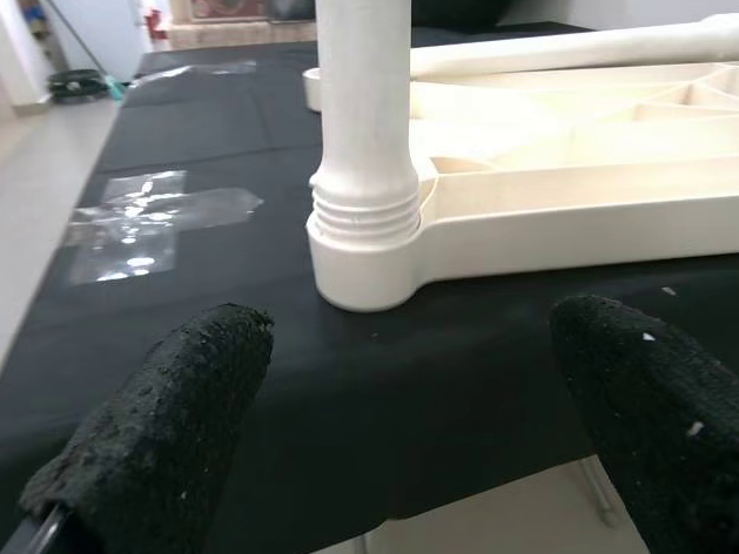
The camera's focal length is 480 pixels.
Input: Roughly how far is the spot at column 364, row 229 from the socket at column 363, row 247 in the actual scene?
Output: Straight-line distance, the spot at column 364, row 229 to the socket at column 363, row 247: 0.7 cm.
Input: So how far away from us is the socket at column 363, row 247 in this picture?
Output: The camera sees the socket at column 363, row 247 at a depth of 18.5 cm.
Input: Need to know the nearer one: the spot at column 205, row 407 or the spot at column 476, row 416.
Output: Of the spot at column 205, row 407 and the spot at column 476, row 416, the shallower in depth is the spot at column 205, row 407.
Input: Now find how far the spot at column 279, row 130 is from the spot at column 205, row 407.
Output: A string stretched from the spot at column 205, row 407 to the spot at column 279, row 130 would measure 36.4 cm.
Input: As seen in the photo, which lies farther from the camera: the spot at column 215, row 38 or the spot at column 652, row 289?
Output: As for the spot at column 215, row 38 and the spot at column 652, row 289, the farther away is the spot at column 215, row 38.
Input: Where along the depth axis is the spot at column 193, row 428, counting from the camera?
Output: The distance from the camera to the spot at column 193, row 428 comes out to 6.5 cm.
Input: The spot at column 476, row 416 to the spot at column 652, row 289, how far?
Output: The distance from the spot at column 476, row 416 to the spot at column 652, row 289 is 9.5 cm.
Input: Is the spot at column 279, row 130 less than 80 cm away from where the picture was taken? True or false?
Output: true
